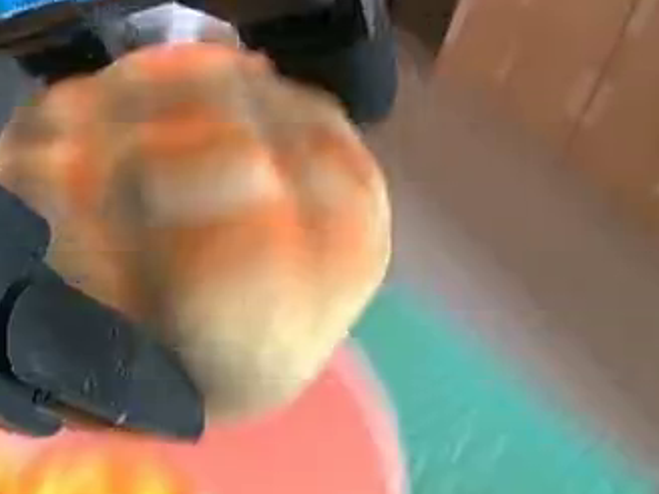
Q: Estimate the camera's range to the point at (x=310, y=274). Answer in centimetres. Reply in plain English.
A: The point at (x=310, y=274) is at a depth of 13.0 centimetres.
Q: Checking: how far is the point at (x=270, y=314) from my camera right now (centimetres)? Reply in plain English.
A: In this image, the depth of the point at (x=270, y=314) is roughly 12.5 centimetres.
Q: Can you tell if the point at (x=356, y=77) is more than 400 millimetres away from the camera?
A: no
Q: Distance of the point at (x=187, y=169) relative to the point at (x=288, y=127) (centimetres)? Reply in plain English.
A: The point at (x=187, y=169) lies at a distance from the point at (x=288, y=127) of about 2.1 centimetres.
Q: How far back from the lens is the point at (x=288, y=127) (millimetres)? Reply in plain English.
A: The range from the camera to the point at (x=288, y=127) is 137 millimetres.
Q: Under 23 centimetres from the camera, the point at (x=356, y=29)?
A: yes
